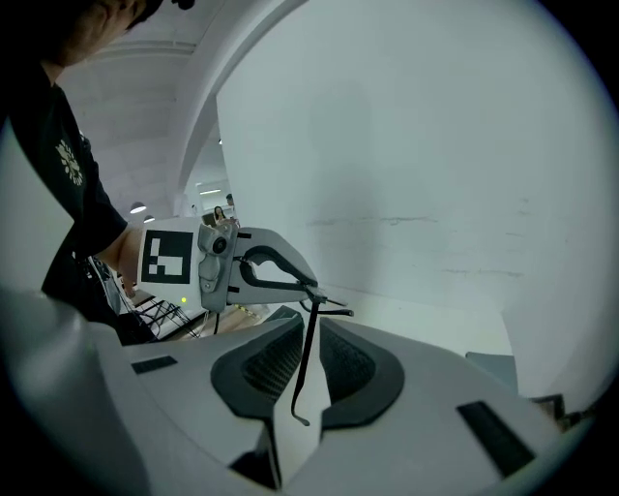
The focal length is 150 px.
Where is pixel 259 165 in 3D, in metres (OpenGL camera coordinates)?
(-0.270, 0.424, -0.683)

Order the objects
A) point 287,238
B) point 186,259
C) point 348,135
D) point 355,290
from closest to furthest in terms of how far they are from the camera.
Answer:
point 186,259 < point 348,135 < point 355,290 < point 287,238

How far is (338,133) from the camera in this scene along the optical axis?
1.337ft

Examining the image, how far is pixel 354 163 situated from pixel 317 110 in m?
0.25

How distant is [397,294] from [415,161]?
0.44m

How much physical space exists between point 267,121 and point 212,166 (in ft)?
14.54

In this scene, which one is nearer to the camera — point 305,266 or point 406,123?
point 305,266

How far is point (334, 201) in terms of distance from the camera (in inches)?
20.30

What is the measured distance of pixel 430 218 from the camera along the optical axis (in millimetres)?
342

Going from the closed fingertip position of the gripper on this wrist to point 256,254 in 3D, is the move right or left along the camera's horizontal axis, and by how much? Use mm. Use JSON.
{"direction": "left", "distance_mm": 63}

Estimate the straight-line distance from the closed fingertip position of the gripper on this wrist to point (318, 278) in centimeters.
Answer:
60.8

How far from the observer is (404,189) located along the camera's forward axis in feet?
1.19

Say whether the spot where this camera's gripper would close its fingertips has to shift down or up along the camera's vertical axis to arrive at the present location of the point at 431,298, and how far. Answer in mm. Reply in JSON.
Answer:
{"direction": "down", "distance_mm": 126}

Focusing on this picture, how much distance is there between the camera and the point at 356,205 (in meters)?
0.47

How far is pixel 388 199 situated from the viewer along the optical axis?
1.316 feet

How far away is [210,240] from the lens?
0.13 metres

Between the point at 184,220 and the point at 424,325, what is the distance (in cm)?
65.6

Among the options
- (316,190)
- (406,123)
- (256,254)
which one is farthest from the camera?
(316,190)

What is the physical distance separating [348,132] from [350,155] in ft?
0.25

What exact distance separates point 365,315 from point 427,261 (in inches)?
12.84

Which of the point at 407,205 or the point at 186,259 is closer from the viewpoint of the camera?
the point at 186,259

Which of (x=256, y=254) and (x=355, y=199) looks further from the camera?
(x=355, y=199)

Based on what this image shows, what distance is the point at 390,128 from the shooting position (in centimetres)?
31.7

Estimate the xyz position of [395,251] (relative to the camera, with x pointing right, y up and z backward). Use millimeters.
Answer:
(275, -17, -441)

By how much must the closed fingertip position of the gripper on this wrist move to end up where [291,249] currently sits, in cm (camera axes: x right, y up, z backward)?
(-1.8, 4.9, -7.6)

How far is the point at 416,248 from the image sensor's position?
0.39 meters

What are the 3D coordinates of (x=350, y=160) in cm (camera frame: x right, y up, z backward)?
(12.7, 27.8, -42.5)
